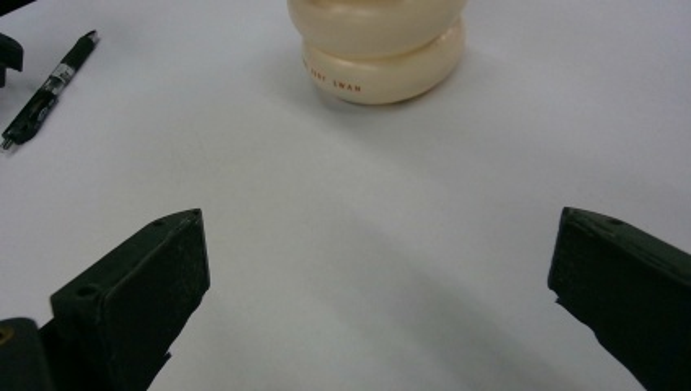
Checking the spot at pixel (129, 175) against the spot at pixel (347, 346), the one with less depth is the spot at pixel (347, 346).
Checking the spot at pixel (597, 33) against the spot at pixel (616, 92), the one with less depth is the spot at pixel (616, 92).
Checking the spot at pixel (675, 197) against the spot at pixel (215, 184), the one with less depth is the spot at pixel (675, 197).
The camera is separated from the spot at pixel (74, 65) by 0.303 metres.
The distance separating the spot at pixel (74, 65) and the spot at pixel (129, 175) is roughly 0.161 metres.
From the spot at pixel (347, 346) to the spot at pixel (215, 184) it is 0.118 metres.
